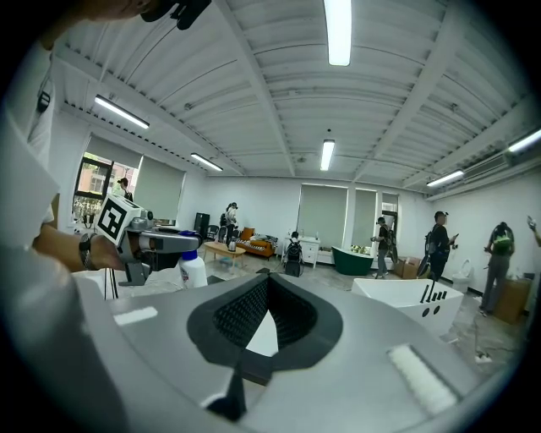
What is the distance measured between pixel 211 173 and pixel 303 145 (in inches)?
168.20

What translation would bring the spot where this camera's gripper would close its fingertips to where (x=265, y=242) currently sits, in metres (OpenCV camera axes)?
(-0.154, 0.864, 3.653)

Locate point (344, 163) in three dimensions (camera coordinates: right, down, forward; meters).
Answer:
(2.012, -1.306, 3.074)

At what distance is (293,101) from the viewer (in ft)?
4.920

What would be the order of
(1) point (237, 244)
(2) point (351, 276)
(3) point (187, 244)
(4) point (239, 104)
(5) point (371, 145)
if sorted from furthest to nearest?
(1) point (237, 244)
(2) point (351, 276)
(5) point (371, 145)
(4) point (239, 104)
(3) point (187, 244)

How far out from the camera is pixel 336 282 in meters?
2.501

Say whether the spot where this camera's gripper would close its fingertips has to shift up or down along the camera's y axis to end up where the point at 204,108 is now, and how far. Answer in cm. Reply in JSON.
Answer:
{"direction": "up", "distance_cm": 185.4}

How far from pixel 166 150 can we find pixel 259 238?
14.202 feet

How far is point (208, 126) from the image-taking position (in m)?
2.237

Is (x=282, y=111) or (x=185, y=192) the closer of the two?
(x=282, y=111)

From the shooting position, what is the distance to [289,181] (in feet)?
14.415

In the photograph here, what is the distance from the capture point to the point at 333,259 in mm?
3687

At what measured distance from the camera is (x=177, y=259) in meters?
0.223

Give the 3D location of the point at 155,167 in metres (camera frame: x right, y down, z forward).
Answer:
(-3.891, -1.480, 3.322)

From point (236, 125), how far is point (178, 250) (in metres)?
2.729

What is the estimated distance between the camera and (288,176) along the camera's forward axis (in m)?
4.183

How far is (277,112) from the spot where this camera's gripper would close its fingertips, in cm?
235.3

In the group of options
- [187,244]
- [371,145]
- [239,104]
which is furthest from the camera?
[371,145]

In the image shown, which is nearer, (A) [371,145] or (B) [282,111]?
(B) [282,111]

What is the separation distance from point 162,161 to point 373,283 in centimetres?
606.0

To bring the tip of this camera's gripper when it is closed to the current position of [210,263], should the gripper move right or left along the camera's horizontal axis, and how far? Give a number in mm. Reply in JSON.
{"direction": "left", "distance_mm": 1403}

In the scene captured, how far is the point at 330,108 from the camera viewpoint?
1.490m

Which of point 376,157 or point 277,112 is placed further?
point 376,157

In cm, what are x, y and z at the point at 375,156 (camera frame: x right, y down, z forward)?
(215.0, -113.7, 205.2)

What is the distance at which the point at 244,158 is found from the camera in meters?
3.688

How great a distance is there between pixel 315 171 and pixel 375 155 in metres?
1.982

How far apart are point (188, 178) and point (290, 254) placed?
4724 mm
